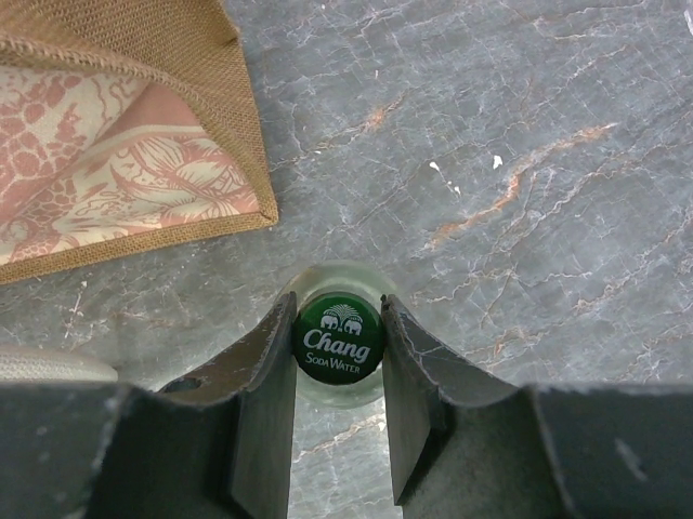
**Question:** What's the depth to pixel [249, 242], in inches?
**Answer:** Roughly 12in.

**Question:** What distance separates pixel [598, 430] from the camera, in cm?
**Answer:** Somewhere near 3cm.

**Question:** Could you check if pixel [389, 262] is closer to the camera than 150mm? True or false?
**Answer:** false

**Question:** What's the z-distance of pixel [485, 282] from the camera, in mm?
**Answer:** The camera is 294mm from pixel [485, 282].

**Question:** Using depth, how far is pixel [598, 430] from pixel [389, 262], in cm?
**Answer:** The distance is about 26cm.

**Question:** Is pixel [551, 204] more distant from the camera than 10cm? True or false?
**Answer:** true

